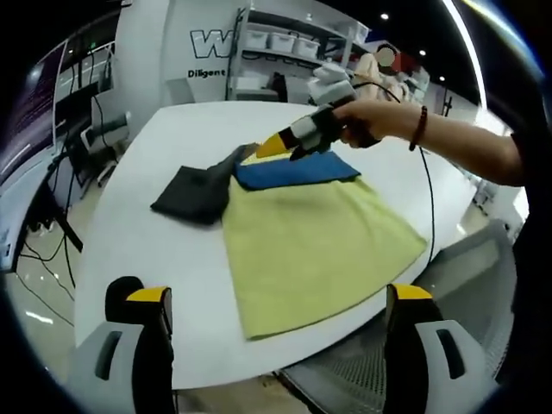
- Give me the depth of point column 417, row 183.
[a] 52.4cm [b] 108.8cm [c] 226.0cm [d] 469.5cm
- a
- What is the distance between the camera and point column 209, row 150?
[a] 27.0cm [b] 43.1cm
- b
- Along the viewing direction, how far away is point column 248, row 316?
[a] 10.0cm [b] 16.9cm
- b
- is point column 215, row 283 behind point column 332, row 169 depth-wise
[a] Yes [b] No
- b
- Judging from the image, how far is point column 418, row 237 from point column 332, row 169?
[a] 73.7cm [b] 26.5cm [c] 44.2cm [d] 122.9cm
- b
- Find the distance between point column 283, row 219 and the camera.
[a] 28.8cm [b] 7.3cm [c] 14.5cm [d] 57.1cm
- a
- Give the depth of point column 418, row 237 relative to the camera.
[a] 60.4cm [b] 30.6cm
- b
